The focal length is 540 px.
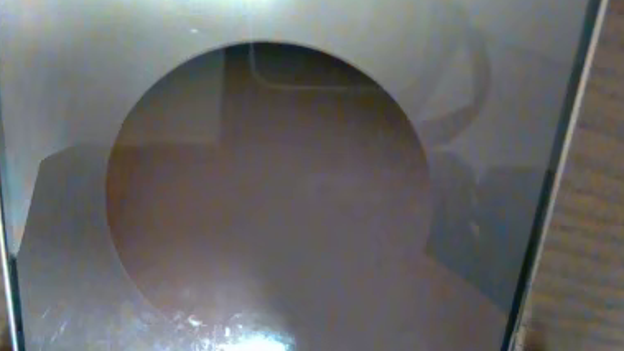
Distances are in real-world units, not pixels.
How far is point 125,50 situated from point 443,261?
0.06 m

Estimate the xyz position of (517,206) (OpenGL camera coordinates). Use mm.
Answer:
(32, -5, -86)

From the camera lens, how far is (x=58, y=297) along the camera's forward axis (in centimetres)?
8.5

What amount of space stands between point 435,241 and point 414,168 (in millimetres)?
13

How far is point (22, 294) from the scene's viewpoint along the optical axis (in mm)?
85

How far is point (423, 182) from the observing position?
0.275 feet

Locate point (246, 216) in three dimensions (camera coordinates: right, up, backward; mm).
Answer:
(-10, -6, -83)

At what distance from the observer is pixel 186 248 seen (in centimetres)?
8.4

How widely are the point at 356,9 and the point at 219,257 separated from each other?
43 mm

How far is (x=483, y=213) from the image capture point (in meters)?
0.09

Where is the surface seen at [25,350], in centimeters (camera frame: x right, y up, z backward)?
(-5.0, -3.0, -8.7)

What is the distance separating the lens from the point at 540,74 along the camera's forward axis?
8.1 cm

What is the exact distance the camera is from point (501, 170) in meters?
0.08

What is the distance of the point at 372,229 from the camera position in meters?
0.09

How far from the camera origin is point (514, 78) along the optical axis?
8.0 centimetres

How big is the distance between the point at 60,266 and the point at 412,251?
5.7cm
